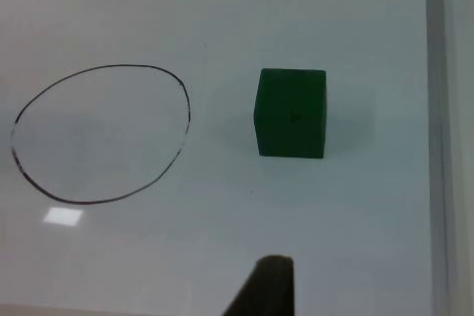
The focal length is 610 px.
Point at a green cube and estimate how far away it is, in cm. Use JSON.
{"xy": [291, 95], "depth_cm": 43.4}
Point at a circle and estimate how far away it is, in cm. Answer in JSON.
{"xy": [101, 133], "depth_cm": 49.0}
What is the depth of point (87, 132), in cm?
49.2
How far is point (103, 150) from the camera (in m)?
0.48
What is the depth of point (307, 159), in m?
0.46
